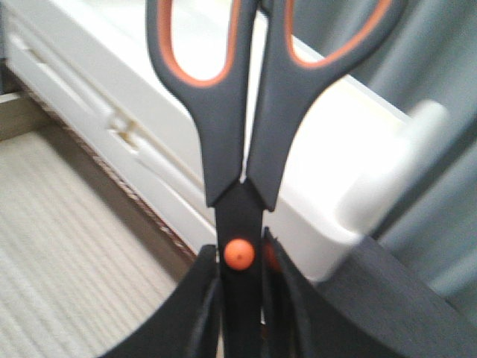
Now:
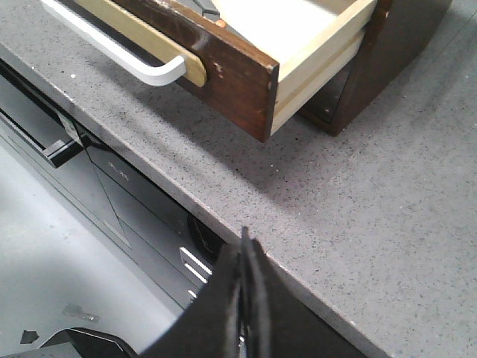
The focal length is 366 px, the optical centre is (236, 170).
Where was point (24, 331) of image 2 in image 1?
out of view
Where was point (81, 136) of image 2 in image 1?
out of view
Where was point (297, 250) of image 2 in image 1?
out of view
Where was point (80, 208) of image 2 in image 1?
out of view
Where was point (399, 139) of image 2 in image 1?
out of view
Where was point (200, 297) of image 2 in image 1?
on the gripper
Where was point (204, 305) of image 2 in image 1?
on the gripper
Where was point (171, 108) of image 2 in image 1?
out of view
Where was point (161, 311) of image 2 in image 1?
out of view
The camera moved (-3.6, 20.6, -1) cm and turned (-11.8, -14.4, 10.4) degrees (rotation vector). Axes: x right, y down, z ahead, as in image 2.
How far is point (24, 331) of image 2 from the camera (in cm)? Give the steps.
Match in image 1: out of view, so can't triangulate
Depth by eye ≈ 111.5 cm
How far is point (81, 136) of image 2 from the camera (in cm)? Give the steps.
Match in image 1: out of view, so can't triangulate
Depth by eye ≈ 57.1 cm
